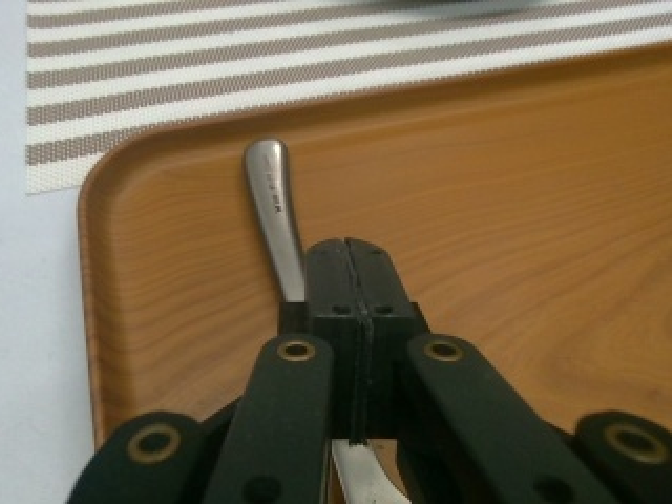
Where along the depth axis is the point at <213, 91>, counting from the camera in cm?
20.0 cm.
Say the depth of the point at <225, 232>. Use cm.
15.8 cm.
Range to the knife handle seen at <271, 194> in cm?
16.0 cm.
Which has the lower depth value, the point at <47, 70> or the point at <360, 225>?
The point at <360, 225>.
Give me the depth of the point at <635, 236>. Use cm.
18.2 cm.
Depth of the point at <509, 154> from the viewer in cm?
19.7 cm.
